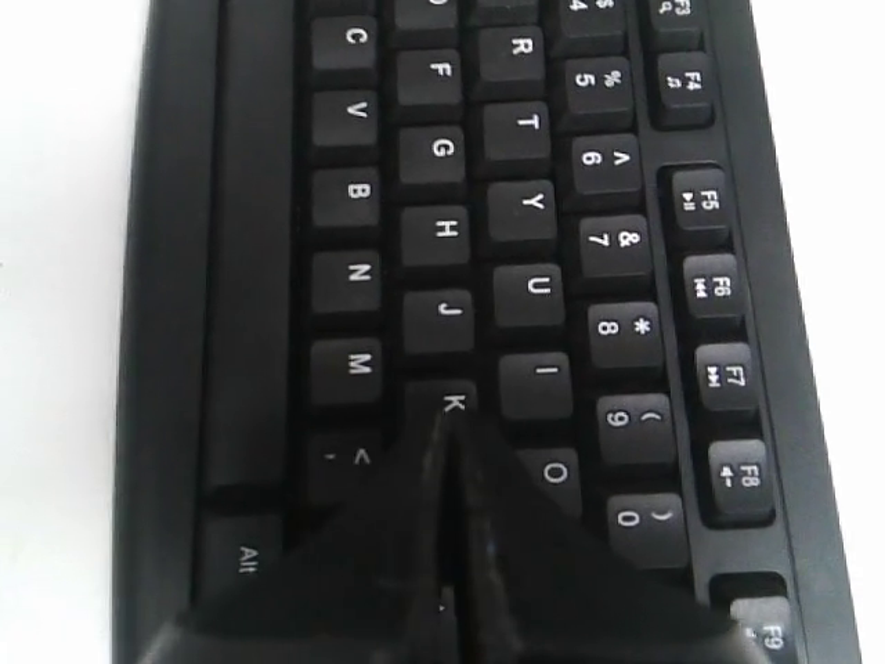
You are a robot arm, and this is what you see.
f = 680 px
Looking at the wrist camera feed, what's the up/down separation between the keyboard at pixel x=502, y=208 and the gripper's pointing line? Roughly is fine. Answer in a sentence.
In the tool frame, the up-or-down offset from the tool line to the keyboard is 4 cm up.
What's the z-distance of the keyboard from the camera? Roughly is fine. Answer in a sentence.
The distance from the camera to the keyboard comes out to 15 cm.
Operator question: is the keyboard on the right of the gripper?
yes
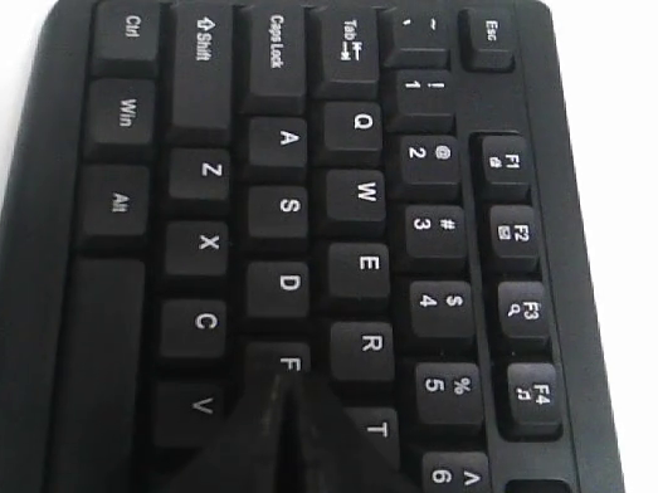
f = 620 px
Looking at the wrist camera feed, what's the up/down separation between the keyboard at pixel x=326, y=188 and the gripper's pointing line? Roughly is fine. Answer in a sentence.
In the tool frame, the up-or-down offset from the tool line to the keyboard is 4 cm up.
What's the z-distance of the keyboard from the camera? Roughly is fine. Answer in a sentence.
The distance from the camera to the keyboard comes out to 15 cm.
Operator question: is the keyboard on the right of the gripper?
yes
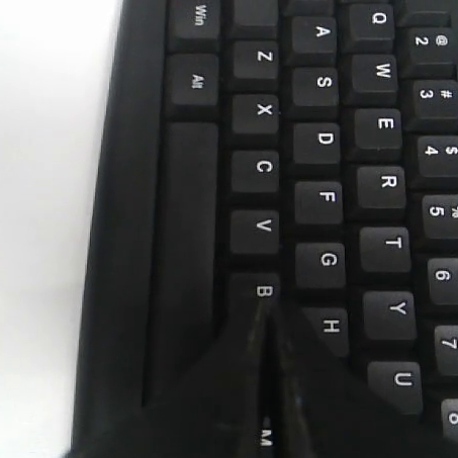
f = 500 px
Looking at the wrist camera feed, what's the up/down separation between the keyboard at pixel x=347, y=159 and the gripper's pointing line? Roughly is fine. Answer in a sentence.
In the tool frame, the up-or-down offset from the tool line to the keyboard is 4 cm up.
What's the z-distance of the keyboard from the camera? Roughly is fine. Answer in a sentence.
The distance from the camera to the keyboard comes out to 16 cm.
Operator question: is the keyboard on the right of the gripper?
yes
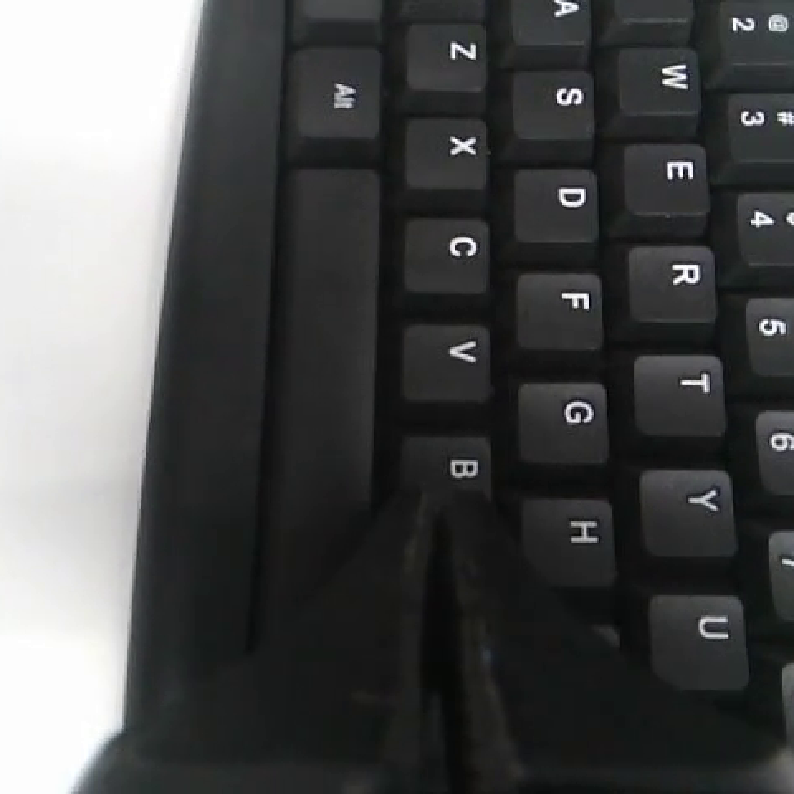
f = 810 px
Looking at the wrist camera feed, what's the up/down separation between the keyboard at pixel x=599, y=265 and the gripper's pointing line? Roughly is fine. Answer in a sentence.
In the tool frame, the up-or-down offset from the tool line to the keyboard is 4 cm up.
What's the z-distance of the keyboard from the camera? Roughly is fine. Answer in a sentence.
The distance from the camera to the keyboard comes out to 14 cm.
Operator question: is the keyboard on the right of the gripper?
yes
